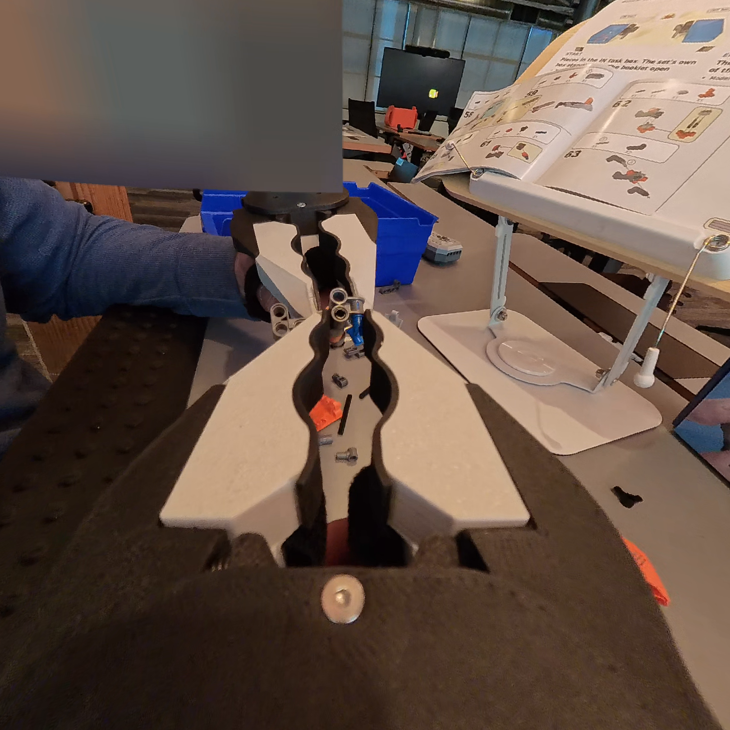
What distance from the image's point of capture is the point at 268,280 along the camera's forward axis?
18.8 centimetres

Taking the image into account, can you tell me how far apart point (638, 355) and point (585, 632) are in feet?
1.727

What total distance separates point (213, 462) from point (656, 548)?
0.311 m

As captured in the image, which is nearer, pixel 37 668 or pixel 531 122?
pixel 37 668

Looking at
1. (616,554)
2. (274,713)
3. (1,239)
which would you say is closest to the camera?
(274,713)

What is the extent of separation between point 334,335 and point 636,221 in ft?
0.760

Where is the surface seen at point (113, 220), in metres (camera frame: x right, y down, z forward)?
(-0.265, -0.154, 0.361)

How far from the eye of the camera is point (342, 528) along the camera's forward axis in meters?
0.236

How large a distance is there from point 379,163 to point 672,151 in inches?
67.15

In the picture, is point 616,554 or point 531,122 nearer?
point 616,554

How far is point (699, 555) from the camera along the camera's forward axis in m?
0.261

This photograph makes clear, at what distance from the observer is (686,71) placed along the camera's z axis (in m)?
0.291

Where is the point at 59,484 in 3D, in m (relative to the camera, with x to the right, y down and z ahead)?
(-0.181, 0.069, 0.209)

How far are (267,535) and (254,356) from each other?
309mm

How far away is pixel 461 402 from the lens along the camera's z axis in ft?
0.296

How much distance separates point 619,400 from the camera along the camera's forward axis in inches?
15.09

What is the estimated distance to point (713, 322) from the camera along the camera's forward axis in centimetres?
231.1

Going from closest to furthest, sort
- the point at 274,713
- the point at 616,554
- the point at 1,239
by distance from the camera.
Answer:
the point at 274,713 → the point at 616,554 → the point at 1,239

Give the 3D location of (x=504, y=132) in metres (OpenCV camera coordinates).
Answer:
(0.132, -0.224, 0.343)

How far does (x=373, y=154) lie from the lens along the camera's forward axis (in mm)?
1902

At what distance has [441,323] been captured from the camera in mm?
460

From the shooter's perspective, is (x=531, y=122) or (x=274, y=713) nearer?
(x=274, y=713)

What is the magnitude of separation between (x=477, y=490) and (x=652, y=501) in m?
0.304
